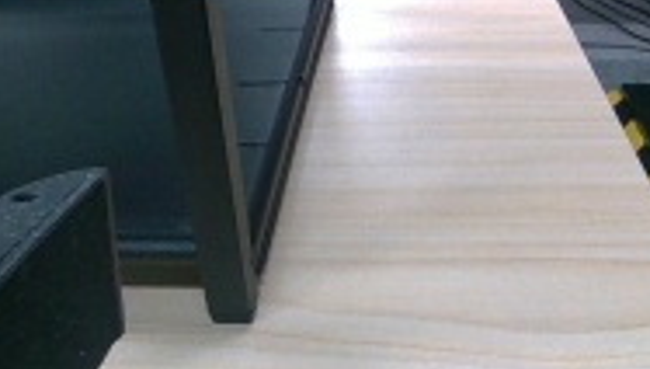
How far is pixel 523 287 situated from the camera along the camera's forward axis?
0.469 ft

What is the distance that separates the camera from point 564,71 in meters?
0.219

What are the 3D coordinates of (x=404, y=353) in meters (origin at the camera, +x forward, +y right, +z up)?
(0.130, 0.014, -0.029)

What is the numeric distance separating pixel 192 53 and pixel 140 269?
0.196 feet

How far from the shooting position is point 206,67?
0.350 ft

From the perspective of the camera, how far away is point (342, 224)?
0.530 ft

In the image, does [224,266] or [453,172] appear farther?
[453,172]

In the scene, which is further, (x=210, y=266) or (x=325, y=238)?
(x=325, y=238)

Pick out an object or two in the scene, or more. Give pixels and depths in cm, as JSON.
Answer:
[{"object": "rack", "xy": [196, 64], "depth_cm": 10.7}]

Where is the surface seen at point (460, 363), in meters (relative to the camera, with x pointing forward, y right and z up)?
(0.128, 0.023, -0.030)

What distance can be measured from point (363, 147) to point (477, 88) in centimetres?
4.5

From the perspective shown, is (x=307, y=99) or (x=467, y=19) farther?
(x=467, y=19)

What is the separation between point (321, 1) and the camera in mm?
239

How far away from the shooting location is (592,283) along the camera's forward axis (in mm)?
143

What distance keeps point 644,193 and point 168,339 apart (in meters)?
0.106

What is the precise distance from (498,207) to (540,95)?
5.6cm

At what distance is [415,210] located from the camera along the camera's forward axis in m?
0.164

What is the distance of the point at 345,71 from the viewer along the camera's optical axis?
226 mm
